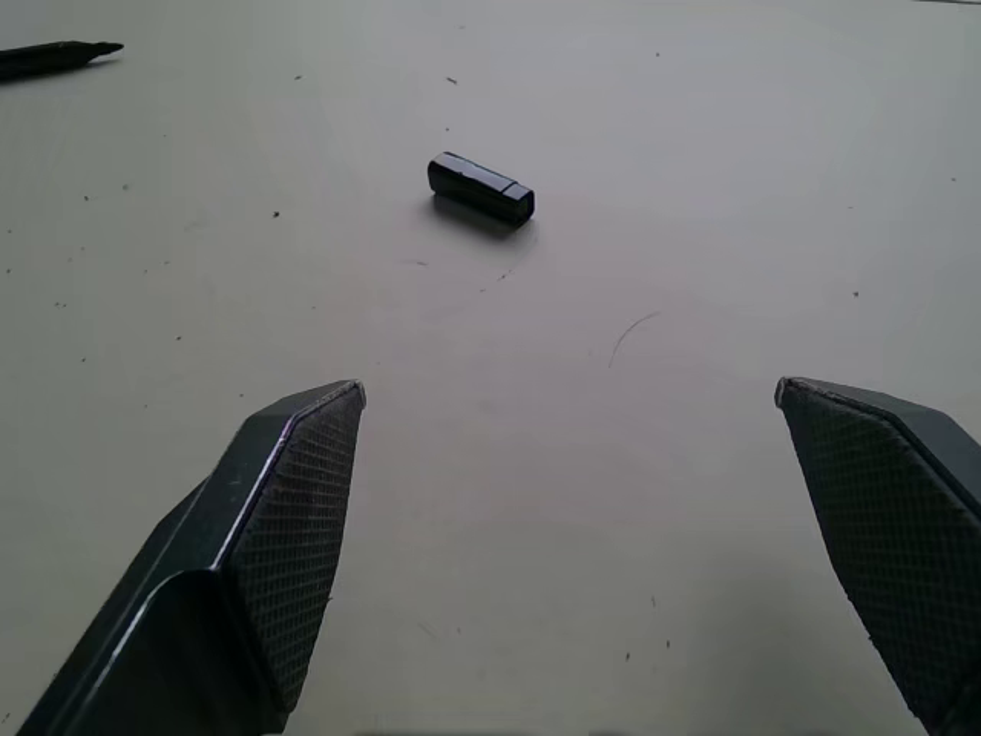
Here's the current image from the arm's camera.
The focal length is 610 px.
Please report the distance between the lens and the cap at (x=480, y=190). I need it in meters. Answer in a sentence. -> The cap at (x=480, y=190) has a depth from the camera of 0.169 meters.
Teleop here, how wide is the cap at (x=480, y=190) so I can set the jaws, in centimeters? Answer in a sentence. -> Side to side, the width of the cap at (x=480, y=190) is about 1.1 centimeters.
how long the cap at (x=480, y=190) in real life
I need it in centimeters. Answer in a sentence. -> The length of the cap at (x=480, y=190) is about 3.4 centimeters.
